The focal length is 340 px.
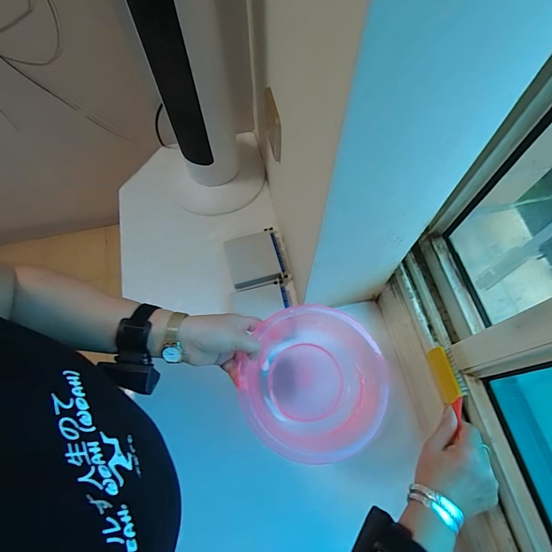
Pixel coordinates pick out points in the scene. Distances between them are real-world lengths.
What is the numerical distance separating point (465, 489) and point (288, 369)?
0.269 metres

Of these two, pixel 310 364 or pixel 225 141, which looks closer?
pixel 310 364

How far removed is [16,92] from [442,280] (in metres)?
1.356

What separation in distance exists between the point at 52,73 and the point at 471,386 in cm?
134.0

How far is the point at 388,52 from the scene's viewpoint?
0.211 metres

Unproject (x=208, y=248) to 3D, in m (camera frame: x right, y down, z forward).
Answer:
(-0.146, -0.060, 0.738)

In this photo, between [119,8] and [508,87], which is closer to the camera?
[508,87]

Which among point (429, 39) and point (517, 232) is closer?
point (429, 39)

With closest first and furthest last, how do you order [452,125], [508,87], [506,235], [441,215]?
[508,87] → [452,125] → [441,215] → [506,235]

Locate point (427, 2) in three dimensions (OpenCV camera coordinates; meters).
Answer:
(0.082, -0.149, 0.187)

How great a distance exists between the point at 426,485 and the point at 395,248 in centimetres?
29.5

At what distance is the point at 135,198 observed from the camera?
2.563 ft

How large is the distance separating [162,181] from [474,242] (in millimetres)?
661

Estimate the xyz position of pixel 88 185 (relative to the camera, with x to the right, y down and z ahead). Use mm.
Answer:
(-811, -391, 1486)

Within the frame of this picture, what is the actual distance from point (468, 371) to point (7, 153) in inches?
65.97

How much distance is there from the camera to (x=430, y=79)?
0.239m

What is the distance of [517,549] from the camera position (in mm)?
429

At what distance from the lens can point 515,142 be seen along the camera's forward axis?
38.2cm

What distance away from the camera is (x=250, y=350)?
0.436m

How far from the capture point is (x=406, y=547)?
0.353 m

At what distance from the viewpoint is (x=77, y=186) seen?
1482mm

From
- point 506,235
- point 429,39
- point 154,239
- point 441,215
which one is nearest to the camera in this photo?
point 429,39

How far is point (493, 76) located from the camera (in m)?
0.247
